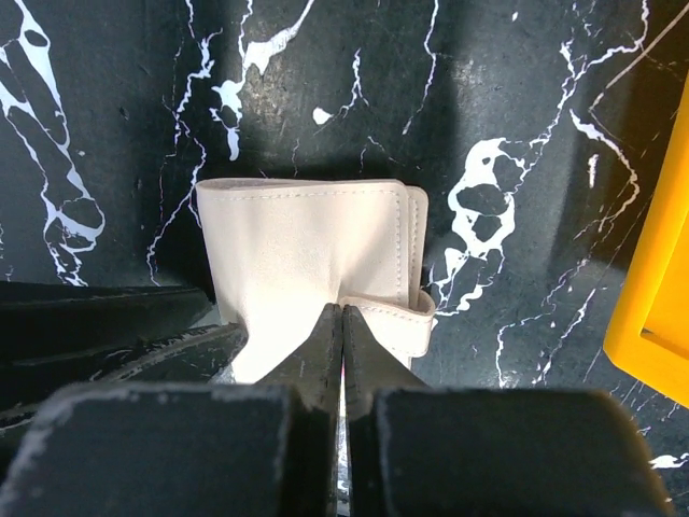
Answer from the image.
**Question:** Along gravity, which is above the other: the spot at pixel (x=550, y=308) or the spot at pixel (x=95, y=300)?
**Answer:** the spot at pixel (x=95, y=300)

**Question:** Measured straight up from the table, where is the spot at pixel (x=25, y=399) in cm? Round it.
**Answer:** roughly 8 centimeters

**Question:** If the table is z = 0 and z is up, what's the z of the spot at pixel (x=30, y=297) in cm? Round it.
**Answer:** roughly 5 centimeters

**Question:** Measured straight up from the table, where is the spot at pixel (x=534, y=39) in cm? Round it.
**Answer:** roughly 0 centimeters

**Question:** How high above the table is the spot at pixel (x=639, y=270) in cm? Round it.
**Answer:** roughly 3 centimeters

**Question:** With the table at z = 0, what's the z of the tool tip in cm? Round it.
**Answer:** roughly 2 centimeters

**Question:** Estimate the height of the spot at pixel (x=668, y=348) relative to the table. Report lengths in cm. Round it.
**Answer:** roughly 4 centimeters

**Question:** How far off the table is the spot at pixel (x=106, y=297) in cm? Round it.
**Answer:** roughly 3 centimeters

